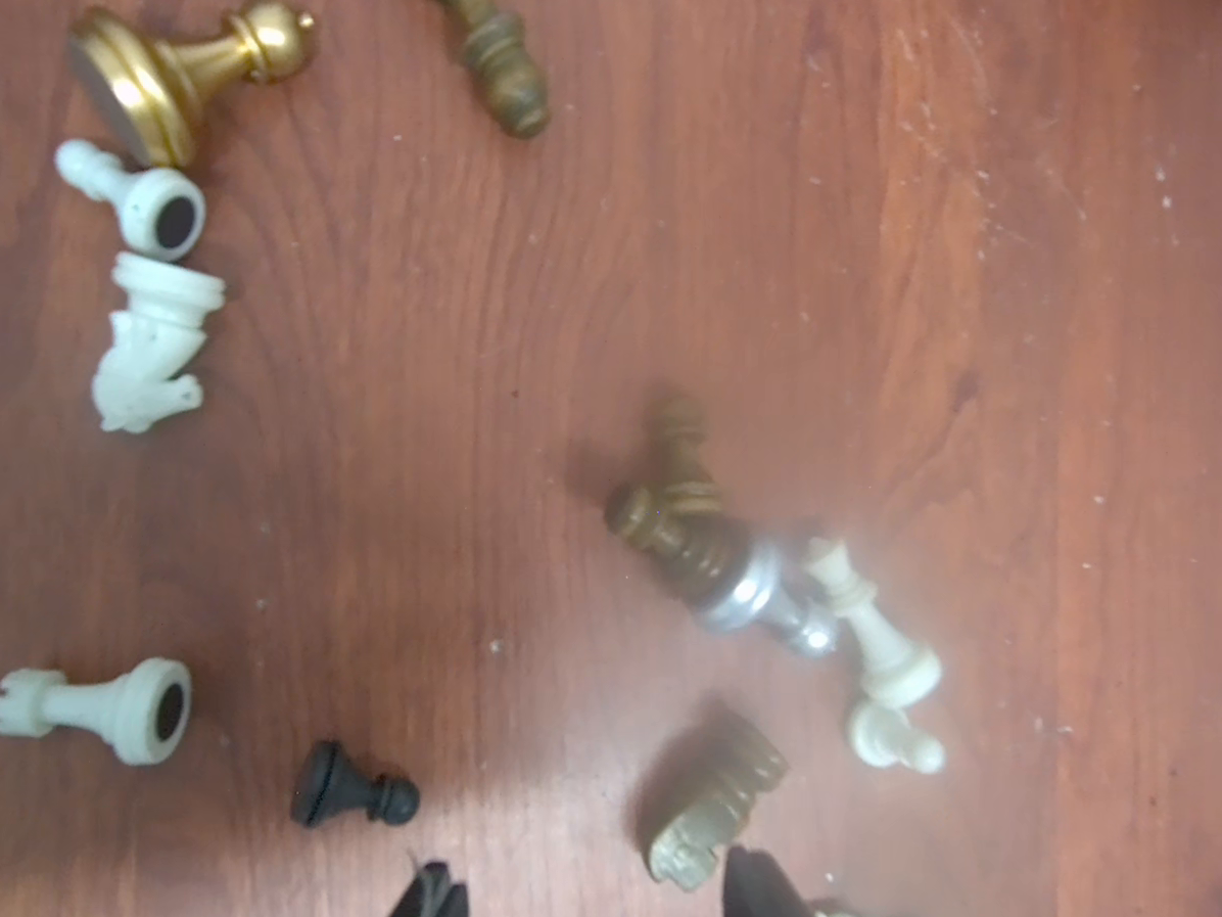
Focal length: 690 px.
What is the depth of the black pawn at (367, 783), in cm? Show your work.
Real size: about 2.3 cm
Edges: (297, 783), (412, 783)
Apparent size = 412 - 297 = 115 px
Distance from the camera = focal length * real size / apparent size = 690 * 2.3 / 115 = 13.8 cm
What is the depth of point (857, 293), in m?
0.180
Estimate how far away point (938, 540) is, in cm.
18.6
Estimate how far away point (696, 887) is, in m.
0.156
